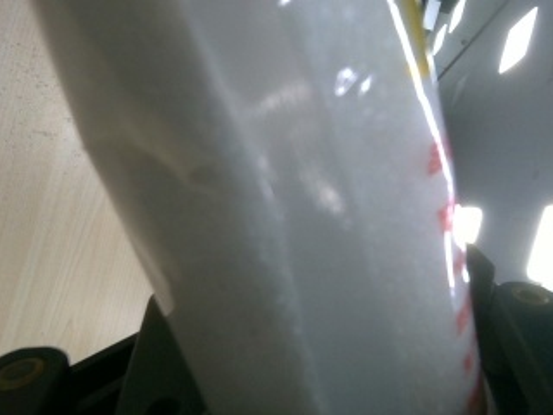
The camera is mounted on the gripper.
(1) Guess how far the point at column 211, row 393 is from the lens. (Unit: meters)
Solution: It's 0.062 meters away.
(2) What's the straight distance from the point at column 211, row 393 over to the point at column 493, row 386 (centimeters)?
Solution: Looks like 4.9 centimeters.
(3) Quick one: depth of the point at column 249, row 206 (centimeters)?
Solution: I'd estimate 5.3 centimeters.
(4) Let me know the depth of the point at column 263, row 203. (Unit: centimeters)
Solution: Close to 5.3 centimeters.
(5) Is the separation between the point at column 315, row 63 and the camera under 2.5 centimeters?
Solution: No
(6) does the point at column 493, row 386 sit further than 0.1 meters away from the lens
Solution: No
